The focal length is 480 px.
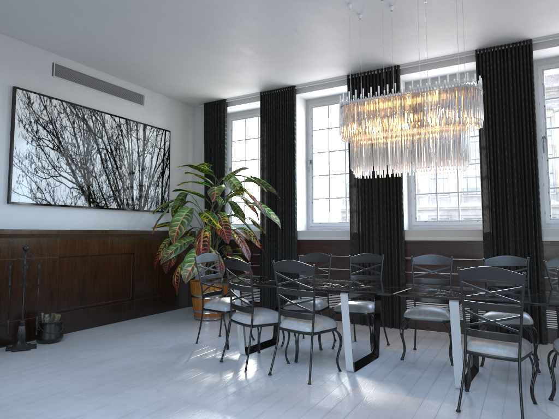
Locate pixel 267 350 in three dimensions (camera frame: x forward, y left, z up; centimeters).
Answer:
(486, 12, -161)

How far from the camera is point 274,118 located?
7.16 metres

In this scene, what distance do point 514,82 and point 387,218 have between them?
7.02 feet

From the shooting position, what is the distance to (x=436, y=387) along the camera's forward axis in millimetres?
3686

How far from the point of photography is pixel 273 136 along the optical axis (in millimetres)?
7139

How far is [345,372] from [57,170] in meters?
3.97

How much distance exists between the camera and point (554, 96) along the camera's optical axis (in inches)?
220

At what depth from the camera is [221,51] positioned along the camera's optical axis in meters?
5.70

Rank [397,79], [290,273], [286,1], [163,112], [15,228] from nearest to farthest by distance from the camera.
[286,1], [15,228], [397,79], [290,273], [163,112]

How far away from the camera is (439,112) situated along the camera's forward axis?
3.93m

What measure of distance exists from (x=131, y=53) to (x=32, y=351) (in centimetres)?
344

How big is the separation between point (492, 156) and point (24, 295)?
5408 millimetres

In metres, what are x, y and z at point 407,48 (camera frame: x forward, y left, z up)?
(5.61, -1.48, 1.65)

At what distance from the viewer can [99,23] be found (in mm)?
4925

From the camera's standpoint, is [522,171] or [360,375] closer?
[360,375]

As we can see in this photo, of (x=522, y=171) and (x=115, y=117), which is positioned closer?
(x=522, y=171)

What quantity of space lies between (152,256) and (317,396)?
13.8 ft

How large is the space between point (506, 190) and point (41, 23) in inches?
207

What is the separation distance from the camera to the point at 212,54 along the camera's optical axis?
5798 millimetres

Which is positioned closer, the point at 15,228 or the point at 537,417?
the point at 537,417

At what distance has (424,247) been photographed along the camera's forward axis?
590 centimetres

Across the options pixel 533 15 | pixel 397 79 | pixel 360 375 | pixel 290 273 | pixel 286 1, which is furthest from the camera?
pixel 290 273

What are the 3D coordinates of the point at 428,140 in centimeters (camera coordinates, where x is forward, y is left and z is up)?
(402, -124, 41)
